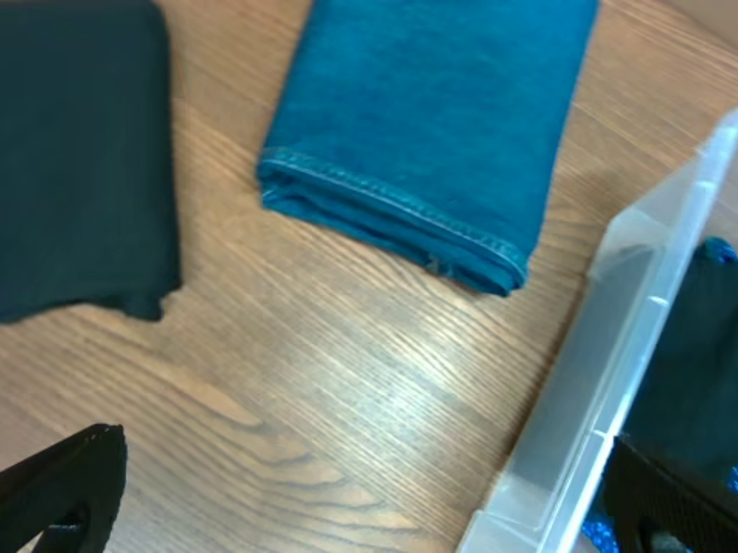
**Question:** How far is the container at (609, 384) away from the folded blue denim cloth at (429, 123)? Answer in meters.
**Answer:** 0.211

**Question:** What's the camera depth reading for the container at (609, 384)? Answer in meters.
**Answer:** 0.259

**Question:** how far away is point (122, 63) from the camera in this shot
Answer in meters.
**Answer:** 0.355

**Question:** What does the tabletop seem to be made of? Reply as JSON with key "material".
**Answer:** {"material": "wood"}

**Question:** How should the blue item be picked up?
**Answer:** Grip through all layers to keep it folded.

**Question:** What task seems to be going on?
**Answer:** Folded clothes or cloths seem to be getting sorted or packed into a bin.

**Question:** What is the depth value of point (42, 476)? Answer in meters.
**Answer:** 0.072

